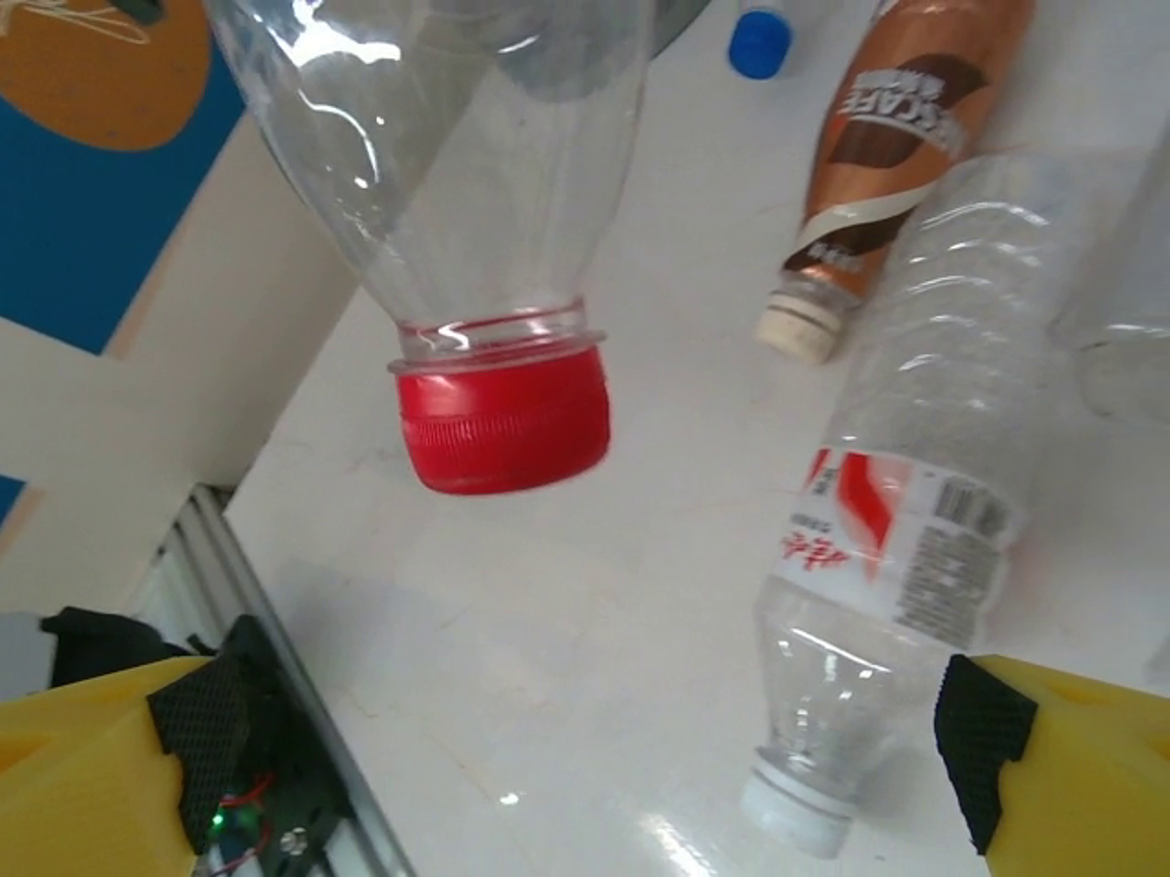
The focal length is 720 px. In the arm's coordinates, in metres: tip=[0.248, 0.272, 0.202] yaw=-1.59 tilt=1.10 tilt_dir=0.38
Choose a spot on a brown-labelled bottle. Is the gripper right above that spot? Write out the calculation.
Brown-labelled bottle: pixel (898, 137)
Where the gripper would land: (951, 771)
Gap right in the picture ~ 0.040 m (as if seen from straight overhead; perspective puts the point's pixel left of the landing spot)
Gap up in the picture ~ 0.217 m
Picture right, in the arm's axes = (cos(yaw), sin(yaw)) = (cos(-1.59), sin(-1.59)) = (-0.019, -1.000)
Picture up, in the arm's axes = (-sin(yaw), cos(yaw)) = (1.000, -0.019)
Move = gap right * picture right + gap up * picture up = 0.040 * (-0.019, -1.000) + 0.217 * (1.000, -0.019) = (0.216, -0.044) m
Target = tip + move = (0.248, 0.272) + (0.216, -0.044) = (0.464, 0.228) m
Length of the move = sqrt(0.216**2 + (-0.044)**2) = 0.220 m
Lined up (within 0.02 m)? 0.220 >= 0.02, so no
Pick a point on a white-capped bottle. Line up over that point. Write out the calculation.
White-capped bottle: pixel (904, 550)
Where the gripper would land: (951, 771)
Gap right in the picture ~ 0.013 m (as if seen from straight overhead; perspective puts the point's pixel left of the landing spot)
Gap up in the picture ~ 0.053 m
Picture right, in the arm's axes = (cos(yaw), sin(yaw)) = (cos(-1.59), sin(-1.59)) = (-0.019, -1.000)
Picture up, in the arm's axes = (-sin(yaw), cos(yaw)) = (1.000, -0.019)
Move = gap right * picture right + gap up * picture up = 0.013 * (-0.019, -1.000) + 0.053 * (1.000, -0.019) = (0.053, -0.014) m
Target = tip + move = (0.248, 0.272) + (0.053, -0.014) = (0.301, 0.258) m
Length of the move = sqrt(0.053**2 + (-0.014)**2) = 0.055 m
Lined up to begin with (within 0.02 m)? 0.055 >= 0.02, so no
